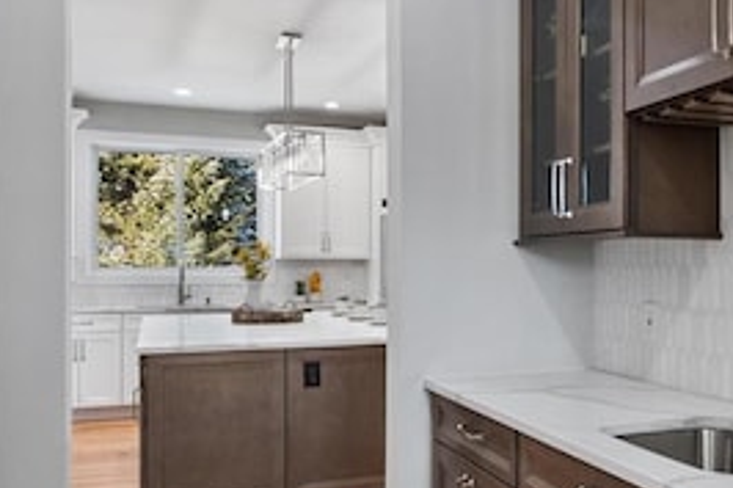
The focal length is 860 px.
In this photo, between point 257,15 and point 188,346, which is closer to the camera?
point 188,346

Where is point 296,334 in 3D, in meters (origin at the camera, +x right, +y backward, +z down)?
(-0.34, -4.81, 0.49)

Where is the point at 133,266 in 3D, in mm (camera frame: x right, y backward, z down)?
(-1987, -8364, 211)

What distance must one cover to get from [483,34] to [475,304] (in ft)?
3.04

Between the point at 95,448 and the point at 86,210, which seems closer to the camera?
the point at 95,448

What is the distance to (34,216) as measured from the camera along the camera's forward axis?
2.68 metres

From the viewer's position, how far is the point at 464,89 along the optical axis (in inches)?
116

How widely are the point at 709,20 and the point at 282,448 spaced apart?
322 cm

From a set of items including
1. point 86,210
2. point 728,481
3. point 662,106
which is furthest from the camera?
point 86,210

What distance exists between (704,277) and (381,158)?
232 inches

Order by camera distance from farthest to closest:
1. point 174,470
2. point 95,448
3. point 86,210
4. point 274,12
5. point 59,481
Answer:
point 86,210, point 95,448, point 274,12, point 174,470, point 59,481

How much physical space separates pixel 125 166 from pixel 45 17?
5.77 metres

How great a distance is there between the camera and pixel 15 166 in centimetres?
266

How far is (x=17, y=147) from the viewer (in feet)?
8.77

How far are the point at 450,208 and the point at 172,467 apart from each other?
2.17 meters

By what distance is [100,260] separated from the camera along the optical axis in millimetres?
8283

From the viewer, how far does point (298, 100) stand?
777 centimetres

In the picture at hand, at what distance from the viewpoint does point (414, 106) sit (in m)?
2.90

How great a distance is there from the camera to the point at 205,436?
4361 millimetres

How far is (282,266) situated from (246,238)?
48 cm

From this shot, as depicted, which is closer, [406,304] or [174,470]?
[406,304]

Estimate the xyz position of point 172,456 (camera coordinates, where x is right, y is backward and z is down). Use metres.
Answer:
(-0.87, -4.33, 1.01)

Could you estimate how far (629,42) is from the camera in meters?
2.18
